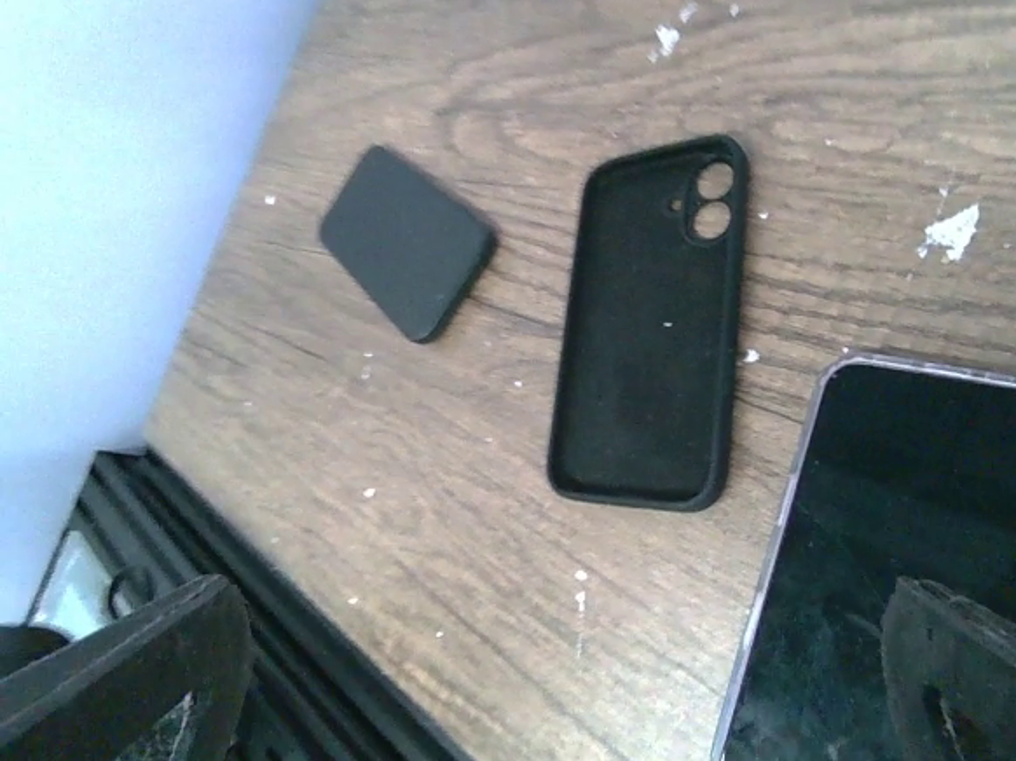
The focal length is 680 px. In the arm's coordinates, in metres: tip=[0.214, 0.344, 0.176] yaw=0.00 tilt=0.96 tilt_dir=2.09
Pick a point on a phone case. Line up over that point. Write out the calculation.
Phone case: at (641, 425)
Going straight down, the gripper lands at: (844, 624)
Error right in the image ≈ -0.068 m
Error up in the image ≈ 0.075 m
Image right, in the arm's axes = (cos(yaw), sin(yaw)) = (cos(0.00), sin(0.00)) = (1.000, 0.000)
Image up, in the arm's axes = (-sin(yaw), cos(yaw)) = (0.000, 1.000)
Move = error right × image right + error up × image up = -0.068 × (1.000, 0.000) + 0.075 × (0.000, 1.000) = (-0.068, 0.075) m
Goal = tip + move = (0.214, 0.344) + (-0.068, 0.075) = (0.146, 0.419) m
Distance to move = √((-0.068)² + 0.075²) = 0.101 m
Lined up to begin with (within 0.02 m)? 0.101 ≥ 0.02, so no
